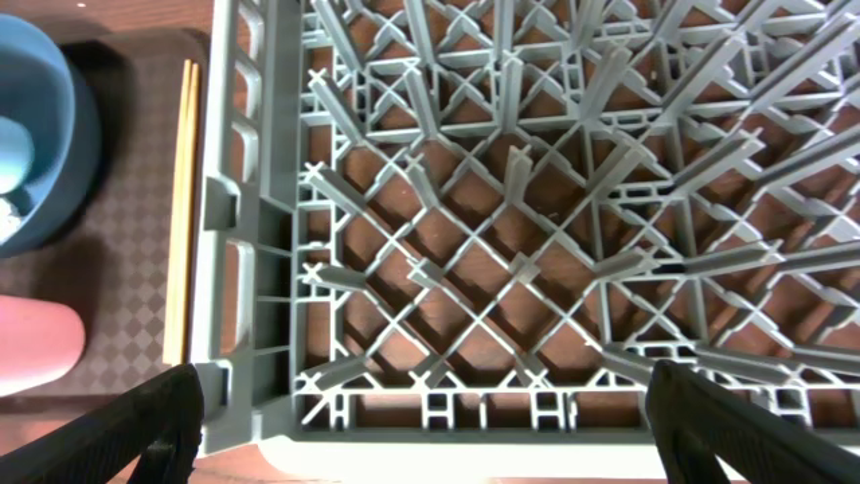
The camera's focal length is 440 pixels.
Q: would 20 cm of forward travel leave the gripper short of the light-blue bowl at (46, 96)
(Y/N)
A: Y
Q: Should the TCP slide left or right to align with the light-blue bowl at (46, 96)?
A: That's left.
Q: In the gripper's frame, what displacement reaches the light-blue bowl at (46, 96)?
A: Go 32.3 cm to the left, 3.0 cm up and 30.8 cm forward.
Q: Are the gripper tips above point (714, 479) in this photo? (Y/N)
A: Y.
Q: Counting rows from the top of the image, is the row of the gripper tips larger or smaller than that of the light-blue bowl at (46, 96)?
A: The row number is larger for the gripper tips.
